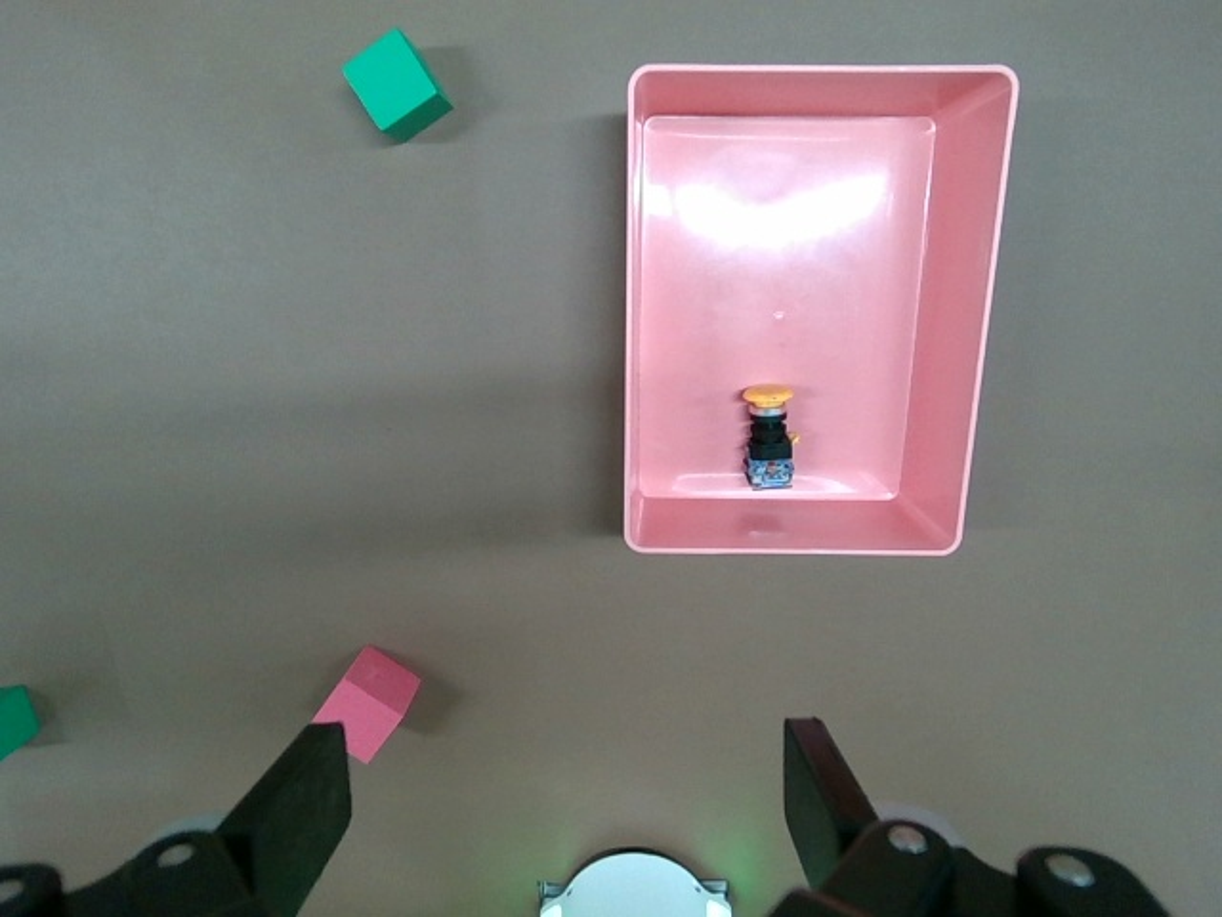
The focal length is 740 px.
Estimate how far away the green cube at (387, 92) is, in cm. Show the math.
Physical size ≈ 5.1 cm
Opposite edges: (364, 108), (426, 67)
Apparent size = sqrt((426 - 364)^2 + (108 - 67)^2) = 74 px
Depth = focal length * physical size / apparent size = 740 * 5.1 / 74 = 51.0 cm
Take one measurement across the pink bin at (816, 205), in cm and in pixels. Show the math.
Physical size ≈ 32.3 cm
Opposite edges: (818, 551), (823, 68)
Apparent size = sqrt((823 - 818)^2 + (551 - 68)^2) = 483 px
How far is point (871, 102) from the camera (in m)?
0.511
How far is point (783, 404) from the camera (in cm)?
57.0
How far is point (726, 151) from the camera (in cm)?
55.2
